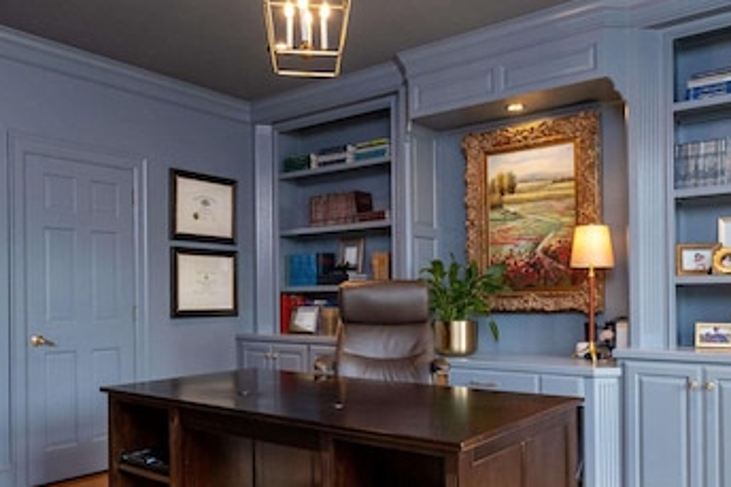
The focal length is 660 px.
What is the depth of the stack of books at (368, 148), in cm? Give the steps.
Endpoints: (346, 153), (390, 147)
Actual span ≈ 30.5 cm
Span in pixels = √((390 - 346)² + (153 - 147)²) = 44 px
Distance = focal length · actual span / span in pixels = 660 · 30.5 / 44 = 457.5 cm
